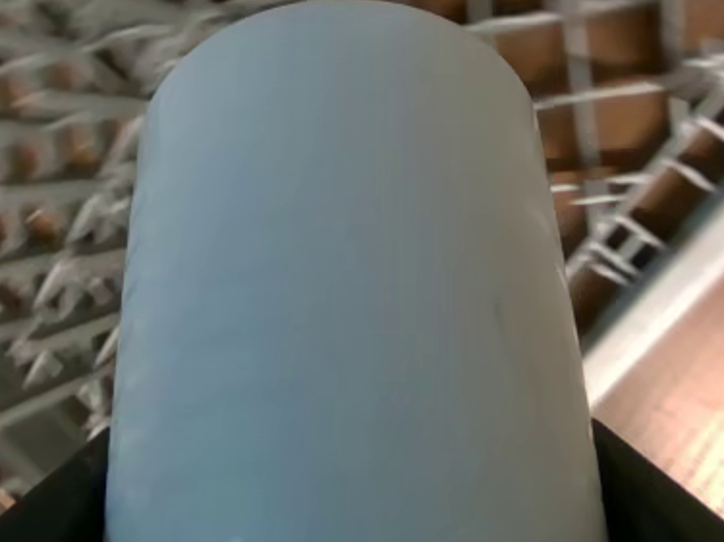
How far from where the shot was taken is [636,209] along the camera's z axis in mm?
270

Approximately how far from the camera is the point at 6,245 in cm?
39.0

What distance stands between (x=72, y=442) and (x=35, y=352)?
0.208ft

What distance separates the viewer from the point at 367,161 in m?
0.074

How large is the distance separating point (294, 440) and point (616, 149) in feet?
0.812

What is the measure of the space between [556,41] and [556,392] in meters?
0.232

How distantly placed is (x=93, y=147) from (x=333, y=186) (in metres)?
0.327

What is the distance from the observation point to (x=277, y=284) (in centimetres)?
6.9

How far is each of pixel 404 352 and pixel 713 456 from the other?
29.1 cm

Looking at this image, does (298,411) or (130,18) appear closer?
(298,411)

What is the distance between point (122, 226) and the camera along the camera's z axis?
362 mm

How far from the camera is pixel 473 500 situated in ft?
0.209

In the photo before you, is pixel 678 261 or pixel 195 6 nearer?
pixel 678 261

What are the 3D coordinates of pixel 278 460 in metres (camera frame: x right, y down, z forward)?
(-0.008, 0.019, 0.063)

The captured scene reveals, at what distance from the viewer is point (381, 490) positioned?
62mm

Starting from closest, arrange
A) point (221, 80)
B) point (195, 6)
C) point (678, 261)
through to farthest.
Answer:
1. point (221, 80)
2. point (678, 261)
3. point (195, 6)

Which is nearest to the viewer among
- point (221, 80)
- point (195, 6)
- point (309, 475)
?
point (309, 475)

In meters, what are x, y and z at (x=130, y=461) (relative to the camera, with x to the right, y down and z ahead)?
(-0.026, 0.022, 0.072)

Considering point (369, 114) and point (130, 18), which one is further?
point (130, 18)

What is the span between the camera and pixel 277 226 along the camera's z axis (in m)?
0.071

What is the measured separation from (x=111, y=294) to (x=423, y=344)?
342 mm

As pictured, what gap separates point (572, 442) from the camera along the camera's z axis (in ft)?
0.246

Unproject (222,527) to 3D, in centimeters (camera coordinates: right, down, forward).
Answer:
(-1.4, 2.5, 6.2)
